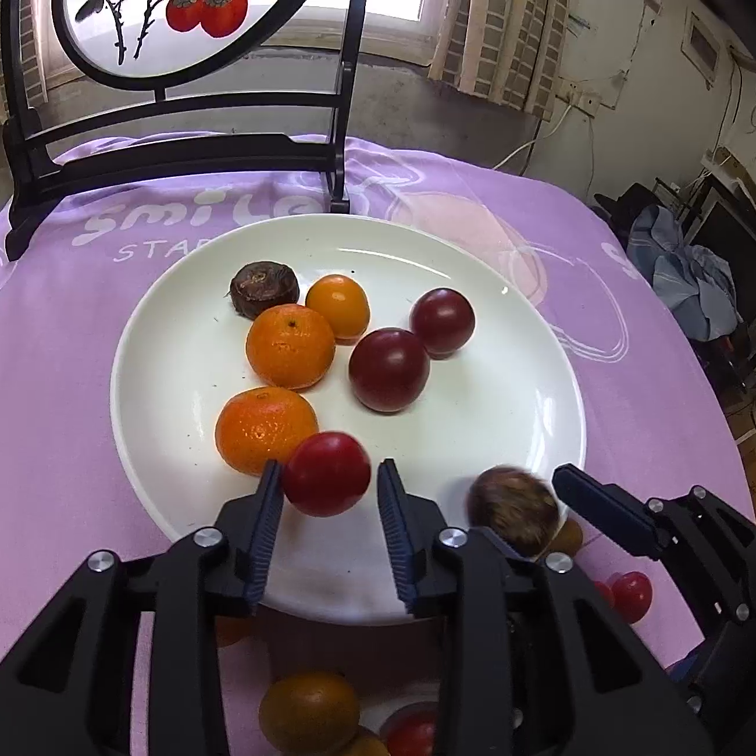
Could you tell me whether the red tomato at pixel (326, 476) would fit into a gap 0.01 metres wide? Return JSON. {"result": false}
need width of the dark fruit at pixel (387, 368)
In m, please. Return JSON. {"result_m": 0.039}
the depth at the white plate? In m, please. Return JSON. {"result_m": 0.198}
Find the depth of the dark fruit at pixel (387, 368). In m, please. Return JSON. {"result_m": 0.161}
